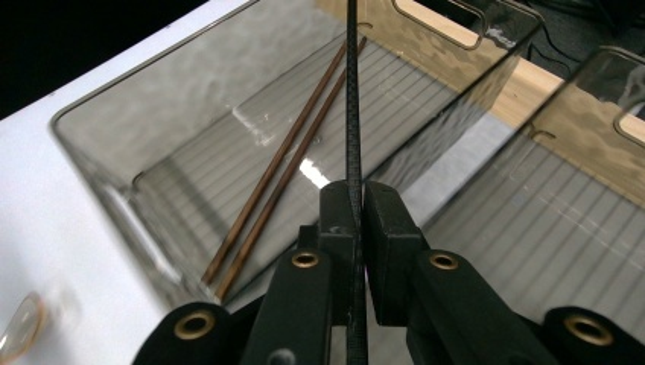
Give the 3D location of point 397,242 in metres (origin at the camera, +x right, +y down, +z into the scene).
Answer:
(0.016, 0.013, 0.072)

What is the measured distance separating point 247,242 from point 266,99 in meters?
0.125

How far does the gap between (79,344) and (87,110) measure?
0.470 feet

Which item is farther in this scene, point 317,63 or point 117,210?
point 317,63

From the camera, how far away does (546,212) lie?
0.713 ft

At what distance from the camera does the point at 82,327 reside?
0.676ft

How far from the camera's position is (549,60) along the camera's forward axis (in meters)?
1.167

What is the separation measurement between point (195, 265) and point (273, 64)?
6.69 inches

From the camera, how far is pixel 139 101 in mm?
217

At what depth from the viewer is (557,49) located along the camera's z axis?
46.94 inches

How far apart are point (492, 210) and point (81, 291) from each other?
0.278 meters

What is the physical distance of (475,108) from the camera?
0.218m

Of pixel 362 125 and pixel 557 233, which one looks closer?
pixel 557 233

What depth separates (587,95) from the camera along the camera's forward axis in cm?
20.8

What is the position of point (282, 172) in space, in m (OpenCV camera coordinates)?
(-0.030, -0.007, 0.246)

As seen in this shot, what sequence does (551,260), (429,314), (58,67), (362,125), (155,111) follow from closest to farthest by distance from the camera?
1. (429,314)
2. (551,260)
3. (155,111)
4. (362,125)
5. (58,67)

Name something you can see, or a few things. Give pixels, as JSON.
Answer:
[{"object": "thin black chopstick", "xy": [350, 114]}]

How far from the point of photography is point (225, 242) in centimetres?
22.2
